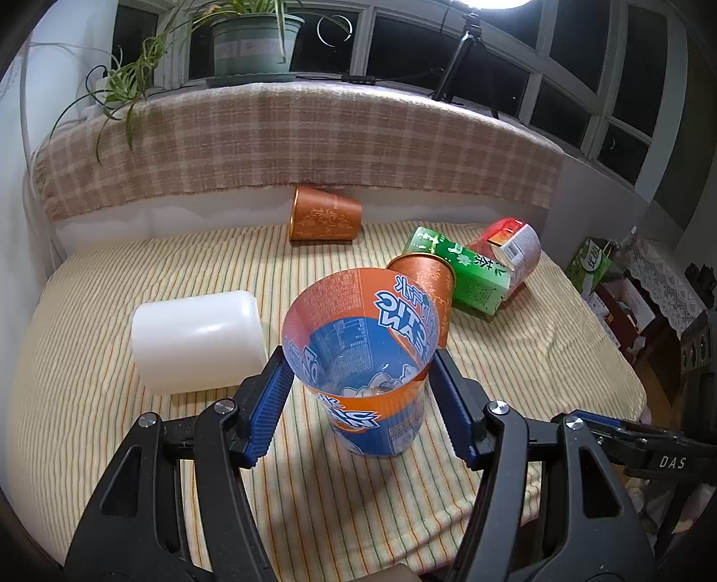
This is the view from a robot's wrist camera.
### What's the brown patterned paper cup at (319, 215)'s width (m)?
0.057 metres

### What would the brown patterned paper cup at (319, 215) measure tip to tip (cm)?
8.3 centimetres

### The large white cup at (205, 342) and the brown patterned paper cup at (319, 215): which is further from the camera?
the brown patterned paper cup

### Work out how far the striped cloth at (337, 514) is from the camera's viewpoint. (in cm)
13.6 centimetres

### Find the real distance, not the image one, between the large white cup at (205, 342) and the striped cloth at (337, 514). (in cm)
14.5 centimetres

